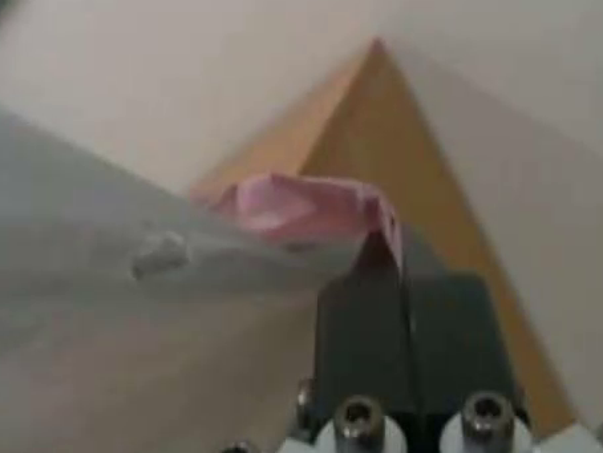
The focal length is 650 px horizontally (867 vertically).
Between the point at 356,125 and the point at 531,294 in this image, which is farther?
the point at 531,294

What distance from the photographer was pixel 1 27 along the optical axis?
28.72 inches

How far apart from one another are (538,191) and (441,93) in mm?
111

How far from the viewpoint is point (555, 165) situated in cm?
55.6

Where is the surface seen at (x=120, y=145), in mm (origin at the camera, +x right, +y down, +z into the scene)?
(-198, -68, 730)

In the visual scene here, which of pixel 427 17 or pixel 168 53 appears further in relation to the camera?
pixel 168 53

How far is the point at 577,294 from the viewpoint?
1.952ft

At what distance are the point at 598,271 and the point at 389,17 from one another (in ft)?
0.853

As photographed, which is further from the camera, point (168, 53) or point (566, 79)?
point (168, 53)

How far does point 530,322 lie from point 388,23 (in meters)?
0.261

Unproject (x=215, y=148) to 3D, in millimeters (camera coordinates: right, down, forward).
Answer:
(-88, -62, 683)

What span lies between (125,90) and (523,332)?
45.1cm

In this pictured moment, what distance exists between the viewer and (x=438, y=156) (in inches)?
23.19

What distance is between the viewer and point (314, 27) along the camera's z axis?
0.592 metres

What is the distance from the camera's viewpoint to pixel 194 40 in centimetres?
64.5

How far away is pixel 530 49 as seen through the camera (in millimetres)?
527

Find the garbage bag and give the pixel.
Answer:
[304,202]

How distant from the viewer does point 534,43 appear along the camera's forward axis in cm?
52.4
